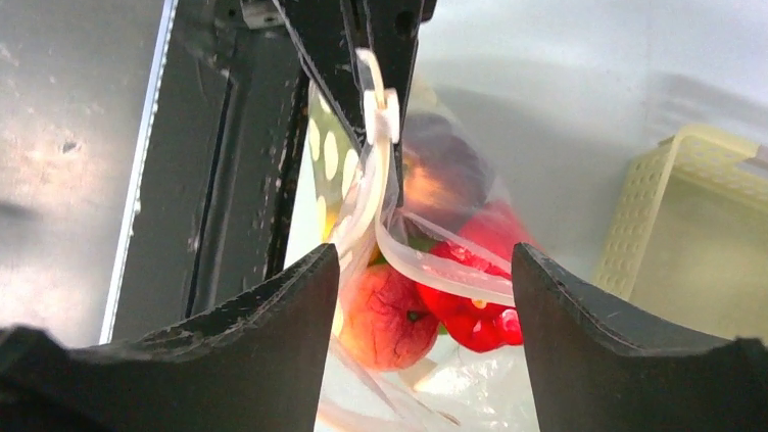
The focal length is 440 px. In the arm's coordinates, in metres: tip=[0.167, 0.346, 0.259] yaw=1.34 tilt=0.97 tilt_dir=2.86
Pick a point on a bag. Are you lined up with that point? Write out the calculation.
Bag: pixel (430, 240)
Where the gripper would land if lowered straight down: (420, 249)
Offset right in the picture ~ 0.004 m
Offset up in the picture ~ 0.003 m
Picture right, in the arm's axes = (cos(yaw), sin(yaw)) = (cos(1.34), sin(1.34)) = (0.229, 0.973)
Picture up, in the arm's axes = (-sin(yaw), cos(yaw)) = (-0.973, 0.229)
Move = offset right * picture right + offset up * picture up = 0.004 * (0.229, 0.973) + 0.003 * (-0.973, 0.229) = (-0.002, 0.005) m
Goal = tip + move = (0.167, 0.346) + (-0.002, 0.005) = (0.165, 0.351) m
Distance to move = sqrt((-0.002)**2 + 0.005**2) = 0.005 m
Lined up (within 0.02 m)? 0.005 < 0.02, so yes
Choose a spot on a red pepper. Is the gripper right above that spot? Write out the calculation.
Red pepper: pixel (481, 324)
Where the gripper would land if lowered straight down: (420, 249)
Offset right in the picture ~ 0.036 m
Offset up in the picture ~ -0.042 m
Picture right, in the arm's axes = (cos(yaw), sin(yaw)) = (cos(1.34), sin(1.34)) = (0.229, 0.973)
Picture up, in the arm's axes = (-sin(yaw), cos(yaw)) = (-0.973, 0.229)
Move = offset right * picture right + offset up * picture up = 0.036 * (0.229, 0.973) + (-0.042) * (-0.973, 0.229) = (0.049, 0.025) m
Goal = tip + move = (0.167, 0.346) + (0.049, 0.025) = (0.216, 0.371) m
Distance to move = sqrt(0.049**2 + 0.025**2) = 0.055 m
Lined up (within 0.02 m)? 0.055 >= 0.02, so no
